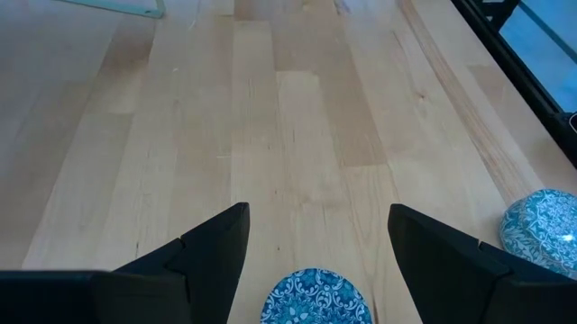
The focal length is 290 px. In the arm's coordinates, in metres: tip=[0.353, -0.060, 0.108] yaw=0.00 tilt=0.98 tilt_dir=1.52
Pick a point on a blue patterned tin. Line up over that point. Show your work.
Blue patterned tin: pixel (310, 297)
Where the gripper would land: (298, 275)
Error right in the picture ≈ 0.007 m
Error up in the picture ≈ -0.012 m
Picture right, in the arm's axes = (cos(yaw), sin(yaw)) = (cos(0.00), sin(0.00)) = (1.000, 0.000)
Picture up, in the arm's axes = (-sin(yaw), cos(yaw)) = (0.000, 1.000)
Move = error right × picture right + error up × picture up = 0.007 × (1.000, 0.000) + (-0.012) × (0.000, 1.000) = (0.007, -0.012) m
Target = tip + move = (0.353, -0.060) + (0.007, -0.012) = (0.360, -0.072) m
Length of the move = √(0.007² + (-0.012)²) = 0.014 m
Lined up before the move (within 0.02 m)? 0.014 < 0.02, so yes
